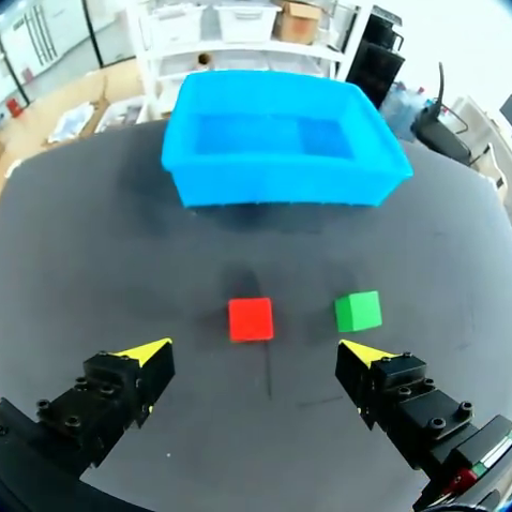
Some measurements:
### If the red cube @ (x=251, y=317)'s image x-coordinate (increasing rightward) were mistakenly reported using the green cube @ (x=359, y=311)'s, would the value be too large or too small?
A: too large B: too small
A

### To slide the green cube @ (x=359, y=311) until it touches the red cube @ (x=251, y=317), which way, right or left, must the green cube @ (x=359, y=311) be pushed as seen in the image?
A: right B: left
B

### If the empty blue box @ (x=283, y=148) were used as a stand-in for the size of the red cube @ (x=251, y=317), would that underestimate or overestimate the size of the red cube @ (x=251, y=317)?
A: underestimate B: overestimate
B

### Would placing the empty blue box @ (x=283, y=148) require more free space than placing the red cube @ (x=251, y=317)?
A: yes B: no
A

